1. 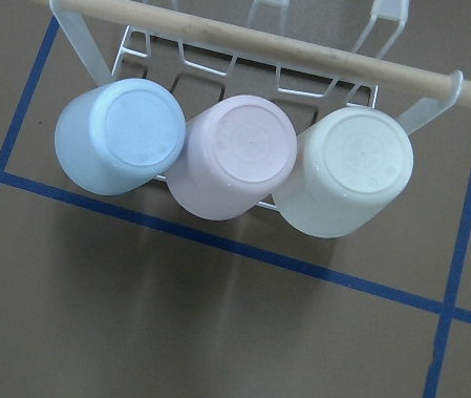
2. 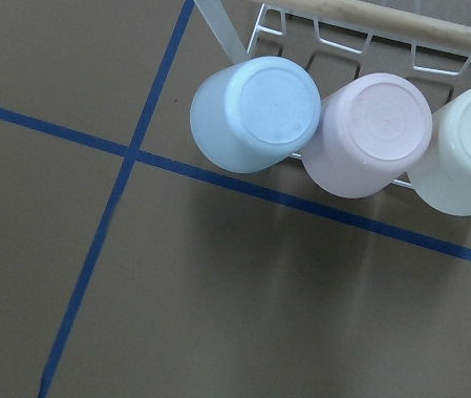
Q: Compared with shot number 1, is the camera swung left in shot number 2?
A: yes
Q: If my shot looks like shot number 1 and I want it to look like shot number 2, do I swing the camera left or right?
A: left
